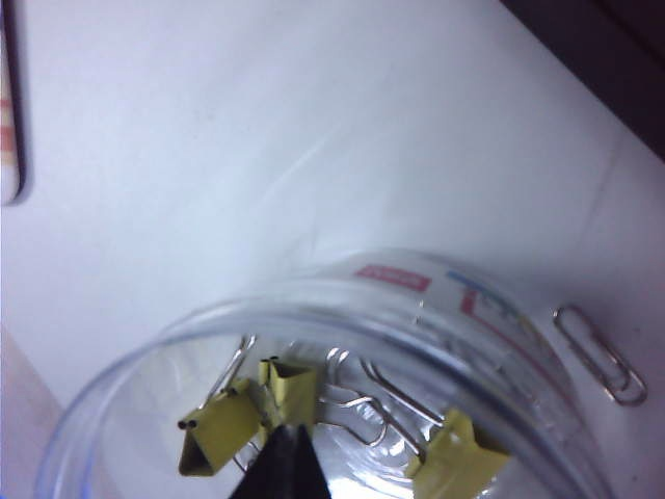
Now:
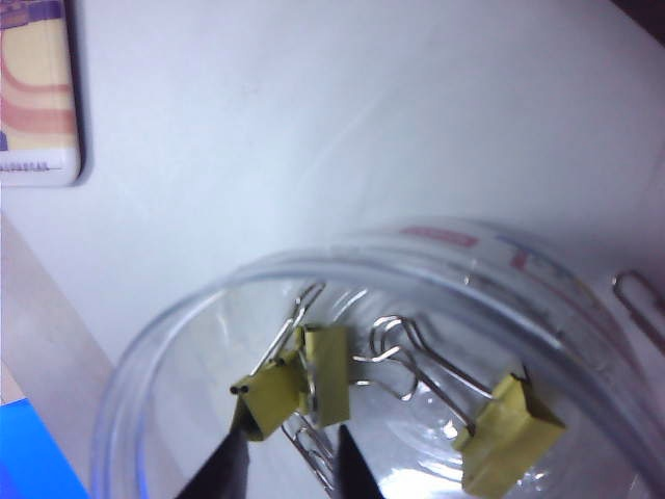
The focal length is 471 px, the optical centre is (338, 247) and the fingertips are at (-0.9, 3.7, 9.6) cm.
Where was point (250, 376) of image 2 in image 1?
[199, 410]
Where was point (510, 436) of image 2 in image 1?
[459, 463]
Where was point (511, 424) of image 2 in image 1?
[460, 452]
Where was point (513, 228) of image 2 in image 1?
[463, 261]
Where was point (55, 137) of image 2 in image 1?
out of view
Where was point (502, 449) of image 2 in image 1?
[451, 476]
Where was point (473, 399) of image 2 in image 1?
[424, 427]
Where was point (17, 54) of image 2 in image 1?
out of view
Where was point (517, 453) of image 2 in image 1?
[466, 480]
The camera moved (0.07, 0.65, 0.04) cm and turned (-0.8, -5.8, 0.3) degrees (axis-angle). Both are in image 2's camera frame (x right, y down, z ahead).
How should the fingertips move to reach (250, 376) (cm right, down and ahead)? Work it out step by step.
In image 1: (199, 410)
Lens distortion: small
Corrected for the turn = (199, 410) rotated by (0.8, 5.8, -0.3) degrees = (251, 399)
Parallax in y = 399 - 376 = 23 px
Pixels from centre = 399 - 247 = 152 px
Depth = (focal length * move down - pixels from centre * move ahead) / parallax = (471 * 0.65 - 152 * 0.04) / 23 = (306.15 - 6.08) / 23 = 300.07 / 23 = 13.0 cm
Right of the camera = (x - centre x) * depth / focal length = (250 - 338) * 13.0 / 471 = -2.4 cm
Down from the camera = (y - centre y) * depth / focal length = (376 - 247) * 13.0 / 471 = 3.6 cm
Offset = (right, down, depth) - fingertips = (-2.4, 3.6, 13.0) - (-0.9, 3.7, 9.6) = (-1.5, -0.1, 3.4) cm
Between the fingers? no
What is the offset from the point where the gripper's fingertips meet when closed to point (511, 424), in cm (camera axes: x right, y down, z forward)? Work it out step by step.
In image 1: (460, 452)
Lens distortion: small
Corrected for the turn = (460, 452) rotated by (0.8, 5.8, -0.3) degrees = (513, 450)
Parallax in y = 450 - 424 = 26 px
Pixels from centre = 450 - 247 = 203 px
Depth = (focal length * move down - pixels from centre * move ahead) / parallax = (471 * 0.65 - 203 * 0.04) / 26 = (306.15 - 8.12) / 26 = 298.03 / 26 = 11.5 cm
Right of the camera = (x - centre x) * depth / focal length = (511 - 338) * 11.5 / 471 = 4.2 cm
Down from the camera = (y - centre y) * depth / focal length = (424 - 247) * 11.5 / 471 = 4.3 cm
Offset = (right, down, depth) - fingertips = (4.2, 4.3, 11.5) - (-0.9, 3.7, 9.6) = (5.1, 0.6, 1.9) cm
Between the fingers? no
